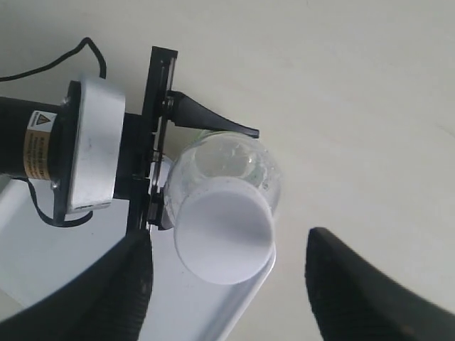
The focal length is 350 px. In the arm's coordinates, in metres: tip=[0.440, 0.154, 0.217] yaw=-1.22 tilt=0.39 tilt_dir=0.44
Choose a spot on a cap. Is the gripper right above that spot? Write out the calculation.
Cap: at (224, 238)
Spot straight below the gripper: (231, 246)
Gap right in the picture ≈ -0.003 m
Gap up in the picture ≈ 0.003 m
Picture right, in the arm's axes = (cos(yaw), sin(yaw)) = (cos(-1.22), sin(-1.22)) = (0.344, -0.939)
Picture up, in the arm's axes = (-sin(yaw), cos(yaw)) = (0.939, 0.344)
Move = gap right * picture right + gap up * picture up = -0.003 * (0.344, -0.939) + 0.003 * (0.939, 0.344) = (0.002, 0.004) m
New position = tip + move = (0.440, 0.154) + (0.002, 0.004) = (0.442, 0.158) m
Distance to move = sqrt(0.002^2 + 0.004^2) = 0.004 m
Lined up (within 0.02 m)? 0.004 < 0.02, so yes
